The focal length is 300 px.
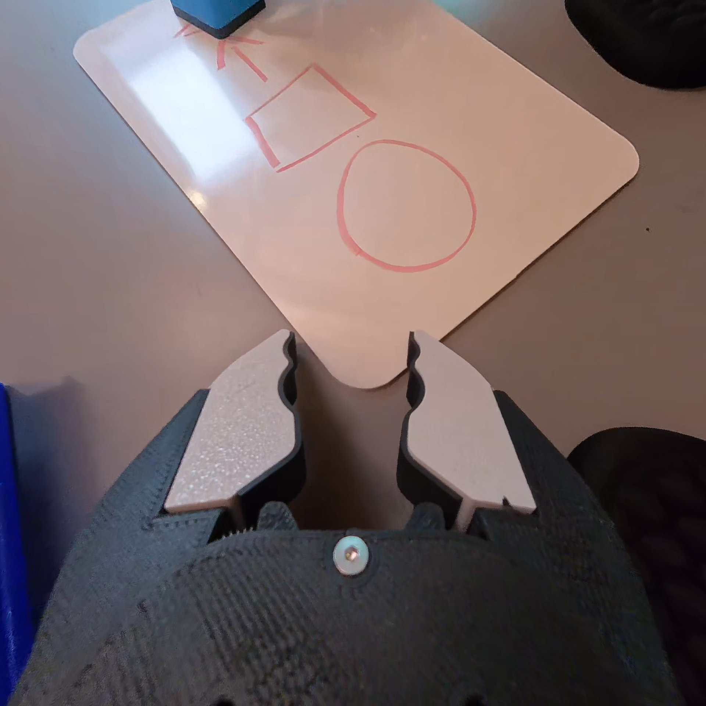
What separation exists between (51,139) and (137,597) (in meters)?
0.270

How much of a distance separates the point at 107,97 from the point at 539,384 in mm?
315

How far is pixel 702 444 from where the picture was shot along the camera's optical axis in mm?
126

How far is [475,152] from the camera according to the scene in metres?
0.182

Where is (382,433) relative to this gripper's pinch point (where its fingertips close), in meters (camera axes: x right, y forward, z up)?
(0.014, -0.006, -0.046)

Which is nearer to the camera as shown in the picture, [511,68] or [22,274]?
[22,274]

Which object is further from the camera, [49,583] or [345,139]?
[345,139]

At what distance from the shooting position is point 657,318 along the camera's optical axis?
15.3 centimetres

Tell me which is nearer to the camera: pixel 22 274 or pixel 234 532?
pixel 234 532

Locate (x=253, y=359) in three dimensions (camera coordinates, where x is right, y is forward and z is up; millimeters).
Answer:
(-35, 106, -2)

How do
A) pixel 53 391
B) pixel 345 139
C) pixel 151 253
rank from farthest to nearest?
pixel 345 139
pixel 151 253
pixel 53 391

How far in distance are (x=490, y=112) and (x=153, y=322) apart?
239mm

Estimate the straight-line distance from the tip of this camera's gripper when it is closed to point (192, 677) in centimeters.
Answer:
12.0

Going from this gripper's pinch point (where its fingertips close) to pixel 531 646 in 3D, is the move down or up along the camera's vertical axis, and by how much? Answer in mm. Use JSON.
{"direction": "down", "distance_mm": 49}

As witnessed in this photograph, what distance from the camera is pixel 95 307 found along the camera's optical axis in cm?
15.5

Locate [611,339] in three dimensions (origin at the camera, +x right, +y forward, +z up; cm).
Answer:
(13.1, 15.0, 0.7)

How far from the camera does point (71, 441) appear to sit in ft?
0.448

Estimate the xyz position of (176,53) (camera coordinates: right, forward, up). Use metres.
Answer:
(-0.123, 0.205, 0.208)

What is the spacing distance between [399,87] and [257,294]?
0.561 feet

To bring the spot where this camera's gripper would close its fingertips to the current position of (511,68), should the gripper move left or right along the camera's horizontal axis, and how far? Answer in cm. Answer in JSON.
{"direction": "right", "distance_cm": 10.8}

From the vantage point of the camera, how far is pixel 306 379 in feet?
0.475

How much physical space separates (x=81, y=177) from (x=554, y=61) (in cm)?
31.6

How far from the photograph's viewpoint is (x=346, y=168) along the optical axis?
0.178 meters

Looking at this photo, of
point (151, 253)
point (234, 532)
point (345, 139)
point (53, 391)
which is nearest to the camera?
point (234, 532)

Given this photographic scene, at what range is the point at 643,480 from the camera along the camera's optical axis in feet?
0.383

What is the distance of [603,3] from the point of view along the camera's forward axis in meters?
0.198

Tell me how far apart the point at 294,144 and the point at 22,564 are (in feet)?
0.800
